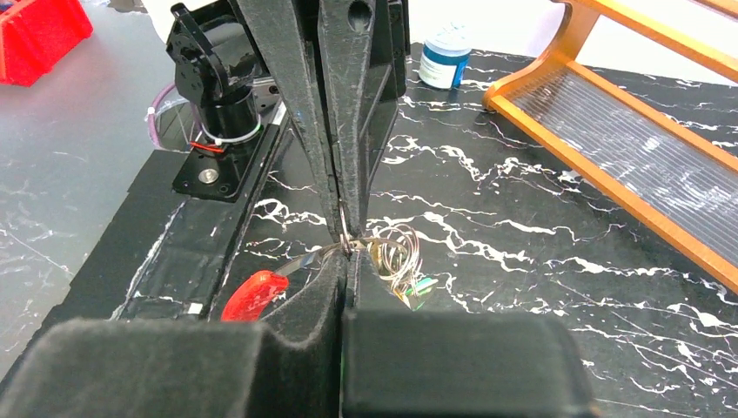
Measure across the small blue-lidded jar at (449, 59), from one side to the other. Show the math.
Physical span: about 6.5 cm
Edge pixels: (421, 53), (468, 63)
Apparent span = sqrt((468 - 421)^2 + (63 - 53)^2) = 48 px
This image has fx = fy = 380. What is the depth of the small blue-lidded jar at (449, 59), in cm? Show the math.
Depth = focal length * physical span / apparent span = 380 * 6.5 / 48 = 51.5 cm
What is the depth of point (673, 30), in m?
0.341
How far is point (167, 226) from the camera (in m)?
0.363
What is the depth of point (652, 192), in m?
0.431
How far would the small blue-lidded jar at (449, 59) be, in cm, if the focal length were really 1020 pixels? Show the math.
Depth = focal length * physical span / apparent span = 1020 * 6.5 / 48 = 138.1 cm
